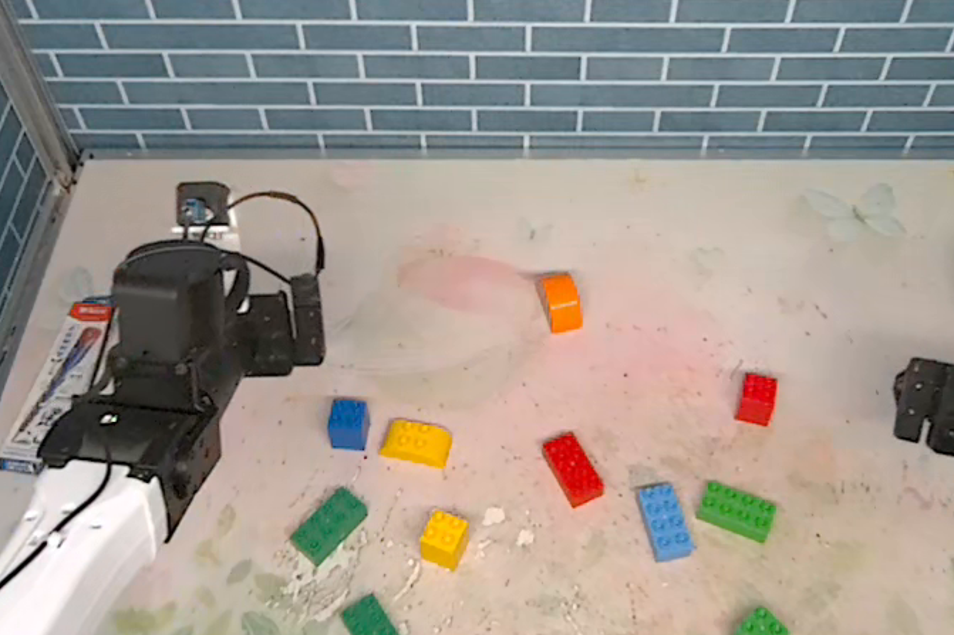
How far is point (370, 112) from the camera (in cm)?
123.2
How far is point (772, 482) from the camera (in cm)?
97.4
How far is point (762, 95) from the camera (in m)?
1.201
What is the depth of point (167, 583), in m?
0.907
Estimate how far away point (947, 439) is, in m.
0.791
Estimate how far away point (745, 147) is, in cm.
127.6
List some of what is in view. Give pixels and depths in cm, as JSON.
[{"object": "green long lego", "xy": [368, 622], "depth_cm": 87.3}]
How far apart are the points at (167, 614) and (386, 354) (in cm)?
31.1
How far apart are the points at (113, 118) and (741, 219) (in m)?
0.744
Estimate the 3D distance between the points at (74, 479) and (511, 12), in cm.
71.0
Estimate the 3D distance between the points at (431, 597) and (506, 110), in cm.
56.7
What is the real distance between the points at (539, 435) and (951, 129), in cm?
64.4
